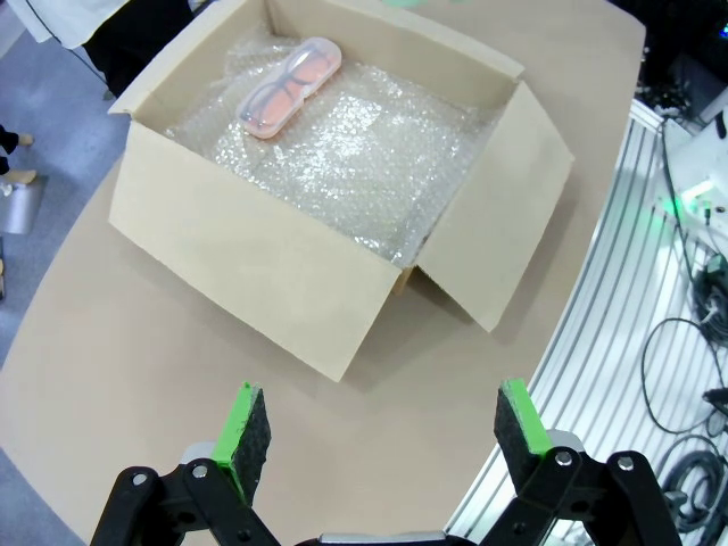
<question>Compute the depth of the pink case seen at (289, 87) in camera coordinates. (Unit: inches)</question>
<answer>Estimated at 18.6 in.</answer>
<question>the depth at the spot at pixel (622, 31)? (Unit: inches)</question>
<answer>The spot at pixel (622, 31) sits about 21.9 in away.</answer>
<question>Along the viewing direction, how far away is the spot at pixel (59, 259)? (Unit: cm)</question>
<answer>The spot at pixel (59, 259) sits about 45.3 cm away.</answer>
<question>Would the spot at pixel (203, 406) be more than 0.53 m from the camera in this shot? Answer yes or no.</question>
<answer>No</answer>
